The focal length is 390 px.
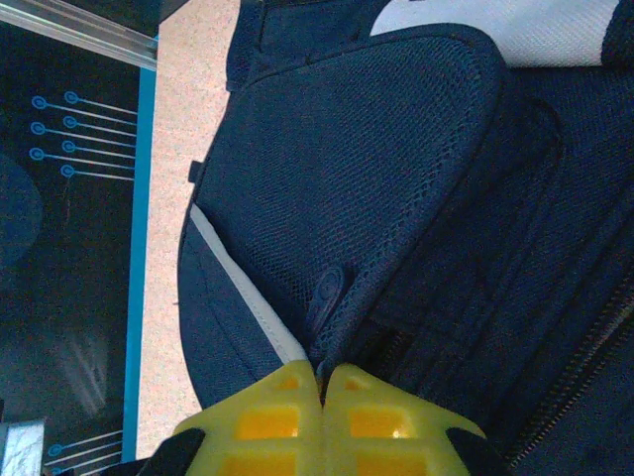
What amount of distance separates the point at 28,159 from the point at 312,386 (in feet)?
2.110

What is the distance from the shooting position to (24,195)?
54.7 centimetres

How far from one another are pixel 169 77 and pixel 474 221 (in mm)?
555

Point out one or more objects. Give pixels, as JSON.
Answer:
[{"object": "mesh pocket", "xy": [376, 169]}]

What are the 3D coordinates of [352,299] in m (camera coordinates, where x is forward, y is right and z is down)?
(0.091, 0.008, 0.014)

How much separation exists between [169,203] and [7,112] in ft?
0.850

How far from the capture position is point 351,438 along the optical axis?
0.197 ft

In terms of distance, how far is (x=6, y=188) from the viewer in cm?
53.3

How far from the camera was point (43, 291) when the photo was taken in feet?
1.869

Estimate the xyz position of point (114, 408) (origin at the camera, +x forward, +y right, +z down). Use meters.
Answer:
(0.649, -0.345, 0.281)

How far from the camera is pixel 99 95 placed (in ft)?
1.988

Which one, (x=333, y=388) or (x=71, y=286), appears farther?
(x=71, y=286)

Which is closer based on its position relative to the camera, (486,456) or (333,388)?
(486,456)

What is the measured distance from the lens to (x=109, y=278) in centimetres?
63.3

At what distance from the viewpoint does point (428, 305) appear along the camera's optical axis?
0.323ft

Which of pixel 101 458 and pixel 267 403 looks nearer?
pixel 267 403

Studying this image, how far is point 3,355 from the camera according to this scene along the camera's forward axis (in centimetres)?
54.1

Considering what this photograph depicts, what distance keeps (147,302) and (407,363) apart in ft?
1.809
